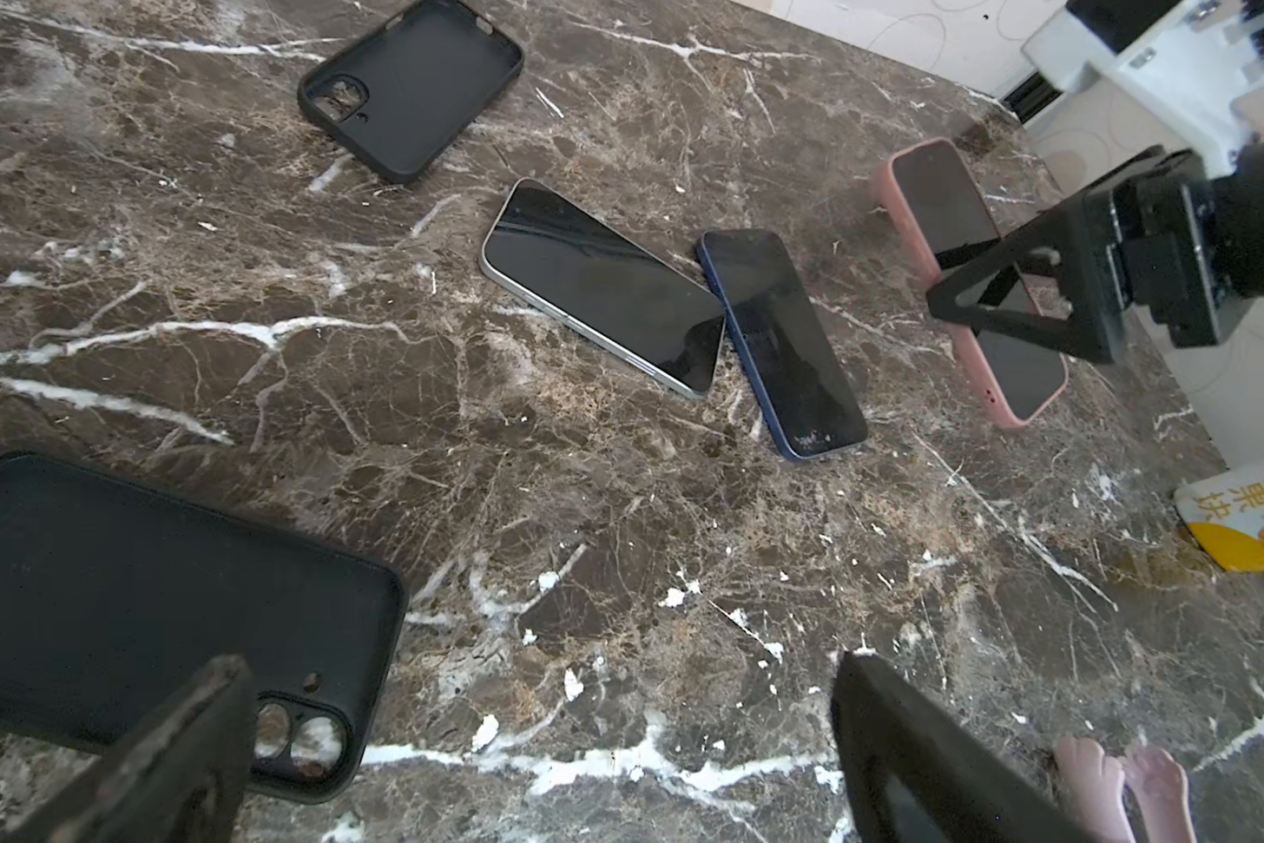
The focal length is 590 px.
Input: Facing the camera, which way do I nudge the blue-edged phone at (x=810, y=408) so it gets nearer the grey-edged phone at (x=556, y=256), my left or right?
Output: right
Input: If things can only be pushed rightward in the camera's view, which of the grey-edged phone at (x=556, y=256) or the blue-edged phone at (x=810, y=408) should be pushed to widen the gap between them?
Output: the blue-edged phone
